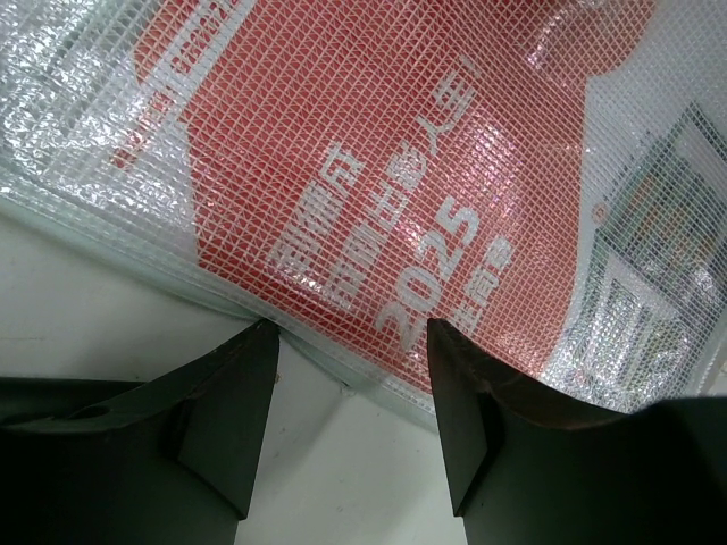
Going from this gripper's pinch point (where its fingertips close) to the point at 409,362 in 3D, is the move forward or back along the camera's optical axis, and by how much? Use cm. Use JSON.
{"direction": "forward", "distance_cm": 2.1}

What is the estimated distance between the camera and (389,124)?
0.499 ft

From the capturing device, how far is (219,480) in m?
0.092

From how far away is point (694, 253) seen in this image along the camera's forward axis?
218mm

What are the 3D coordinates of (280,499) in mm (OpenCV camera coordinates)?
(-32, 80, 160)

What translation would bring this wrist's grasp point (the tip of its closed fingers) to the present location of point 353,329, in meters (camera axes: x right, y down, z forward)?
(0.001, 0.002, 0.010)

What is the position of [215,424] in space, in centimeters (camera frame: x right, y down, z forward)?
(-3.1, 2.9, 8.9)

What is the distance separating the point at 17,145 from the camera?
11.7 cm

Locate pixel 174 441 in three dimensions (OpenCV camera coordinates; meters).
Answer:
(-0.031, 0.026, 0.071)

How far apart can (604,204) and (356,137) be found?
0.385ft

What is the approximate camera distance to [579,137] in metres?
0.183

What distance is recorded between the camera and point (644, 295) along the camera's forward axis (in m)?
0.211

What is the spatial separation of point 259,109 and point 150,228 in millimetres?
49

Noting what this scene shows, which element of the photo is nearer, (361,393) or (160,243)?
(160,243)

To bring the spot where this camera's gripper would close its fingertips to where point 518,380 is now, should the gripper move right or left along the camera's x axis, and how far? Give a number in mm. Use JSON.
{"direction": "right", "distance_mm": 36}

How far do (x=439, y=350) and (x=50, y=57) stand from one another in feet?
0.428

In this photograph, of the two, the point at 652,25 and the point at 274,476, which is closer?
the point at 274,476

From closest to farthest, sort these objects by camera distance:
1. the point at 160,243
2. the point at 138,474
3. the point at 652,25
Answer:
the point at 138,474 → the point at 160,243 → the point at 652,25

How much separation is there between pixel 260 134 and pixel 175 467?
0.331ft

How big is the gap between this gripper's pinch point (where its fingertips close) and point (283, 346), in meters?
0.024

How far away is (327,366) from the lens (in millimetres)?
159

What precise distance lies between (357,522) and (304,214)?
0.399 ft

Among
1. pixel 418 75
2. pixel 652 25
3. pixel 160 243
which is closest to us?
pixel 160 243

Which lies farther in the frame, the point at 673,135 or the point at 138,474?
the point at 673,135

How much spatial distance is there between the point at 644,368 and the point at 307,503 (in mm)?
173

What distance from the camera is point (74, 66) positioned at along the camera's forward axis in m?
0.119

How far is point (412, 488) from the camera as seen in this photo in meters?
0.181
